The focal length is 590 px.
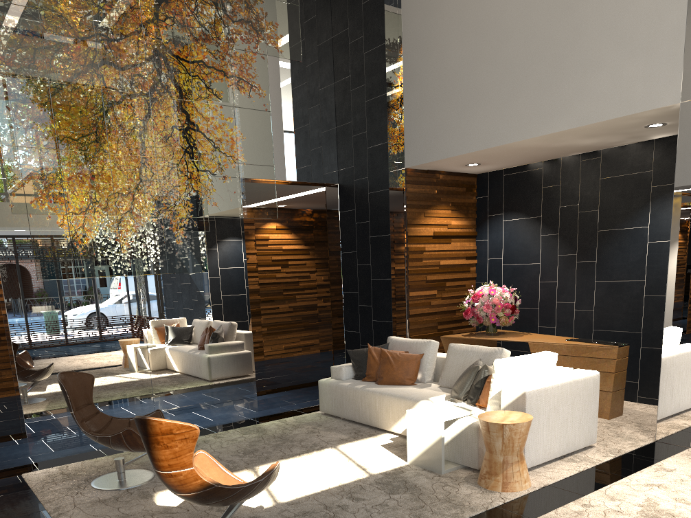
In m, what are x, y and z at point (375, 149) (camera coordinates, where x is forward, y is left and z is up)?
(8.14, -0.38, 1.35)

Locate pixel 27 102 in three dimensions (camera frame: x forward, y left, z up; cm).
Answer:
(561, 277, 132)

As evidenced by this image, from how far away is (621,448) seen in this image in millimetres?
4884

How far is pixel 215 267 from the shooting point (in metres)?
7.57

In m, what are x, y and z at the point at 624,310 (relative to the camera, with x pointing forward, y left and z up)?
(6.73, -3.13, -0.58)

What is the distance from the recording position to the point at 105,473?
4.79 meters

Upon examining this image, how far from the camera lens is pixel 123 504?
4.05 meters

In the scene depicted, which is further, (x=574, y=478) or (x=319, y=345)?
(x=319, y=345)

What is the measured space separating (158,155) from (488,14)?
3.60 meters

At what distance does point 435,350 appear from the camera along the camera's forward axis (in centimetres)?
613

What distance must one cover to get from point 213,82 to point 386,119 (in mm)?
2247

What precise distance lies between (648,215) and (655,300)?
901 mm

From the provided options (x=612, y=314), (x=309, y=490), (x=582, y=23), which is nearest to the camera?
(x=309, y=490)

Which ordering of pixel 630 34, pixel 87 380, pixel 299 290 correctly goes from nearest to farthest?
pixel 87 380
pixel 630 34
pixel 299 290

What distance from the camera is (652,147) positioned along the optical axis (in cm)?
660

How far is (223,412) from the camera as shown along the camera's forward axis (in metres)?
6.94

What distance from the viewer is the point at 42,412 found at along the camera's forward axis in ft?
20.4

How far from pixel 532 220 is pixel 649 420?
2943 millimetres

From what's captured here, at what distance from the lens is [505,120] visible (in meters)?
6.51

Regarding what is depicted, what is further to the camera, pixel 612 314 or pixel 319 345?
pixel 319 345

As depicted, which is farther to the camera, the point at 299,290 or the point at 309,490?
the point at 299,290

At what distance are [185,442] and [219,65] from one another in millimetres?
4803

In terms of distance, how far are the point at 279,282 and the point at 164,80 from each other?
18.2 ft
